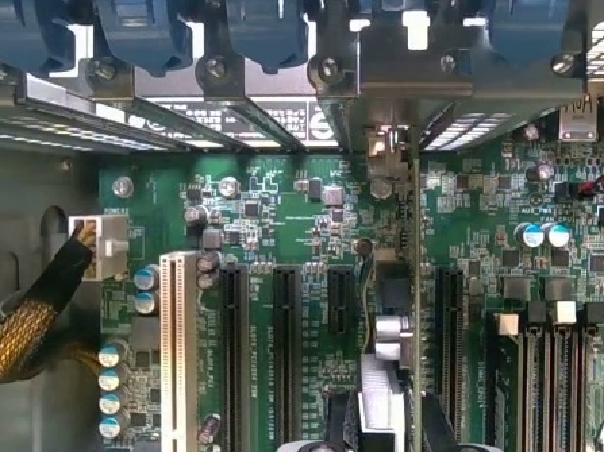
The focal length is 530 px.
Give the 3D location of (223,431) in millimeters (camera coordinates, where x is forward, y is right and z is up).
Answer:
(212, -30, -80)

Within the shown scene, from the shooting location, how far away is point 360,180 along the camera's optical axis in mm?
203

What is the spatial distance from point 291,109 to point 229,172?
0.096 meters

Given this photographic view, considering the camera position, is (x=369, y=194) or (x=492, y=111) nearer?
(x=492, y=111)

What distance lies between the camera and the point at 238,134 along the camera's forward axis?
0.161 m

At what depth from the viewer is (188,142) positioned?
18.2 cm

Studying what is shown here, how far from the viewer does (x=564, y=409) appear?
0.644 ft

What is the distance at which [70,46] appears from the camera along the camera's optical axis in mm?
94

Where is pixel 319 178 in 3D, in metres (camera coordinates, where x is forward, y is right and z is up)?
(0.204, 0.007, 0.018)

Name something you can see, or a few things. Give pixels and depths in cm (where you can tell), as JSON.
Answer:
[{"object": "braided cable", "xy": [34, 312]}, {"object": "blue latches", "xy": [261, 22], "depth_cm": 8.1}, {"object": "gpu", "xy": [392, 333]}]

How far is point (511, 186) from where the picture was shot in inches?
7.73

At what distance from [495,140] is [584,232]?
4.9cm

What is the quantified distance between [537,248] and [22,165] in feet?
0.603

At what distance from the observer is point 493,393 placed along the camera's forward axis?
19.9 centimetres

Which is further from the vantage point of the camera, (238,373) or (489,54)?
(238,373)

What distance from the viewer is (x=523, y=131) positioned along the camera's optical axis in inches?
7.34
